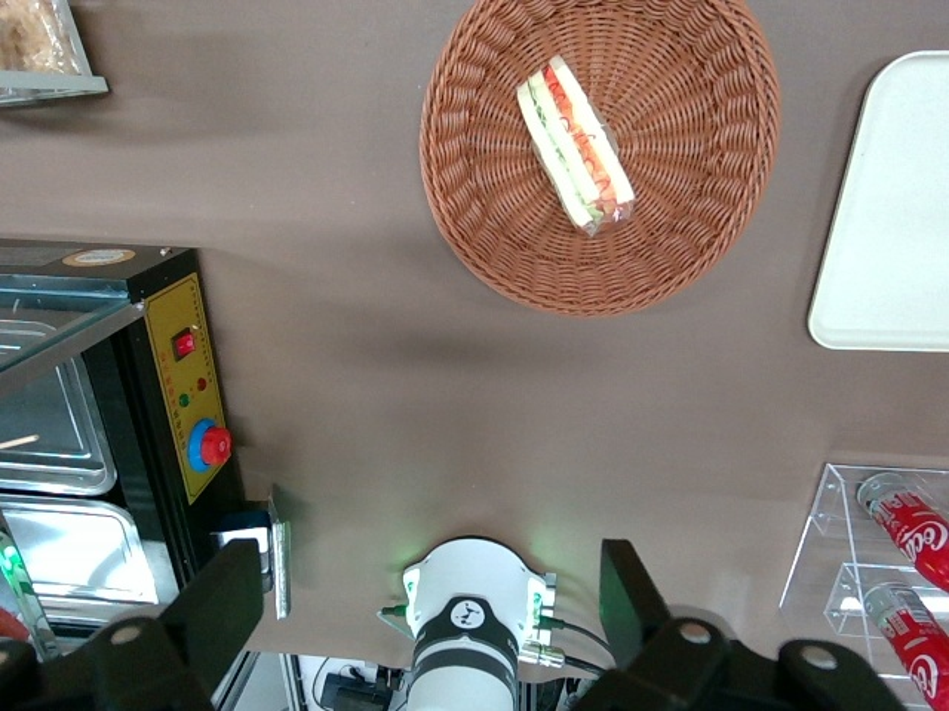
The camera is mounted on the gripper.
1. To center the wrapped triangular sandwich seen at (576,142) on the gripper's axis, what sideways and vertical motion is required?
right: 8.9 centimetres and up: 17.4 centimetres
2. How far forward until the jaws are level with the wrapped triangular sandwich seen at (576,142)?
31.3 centimetres
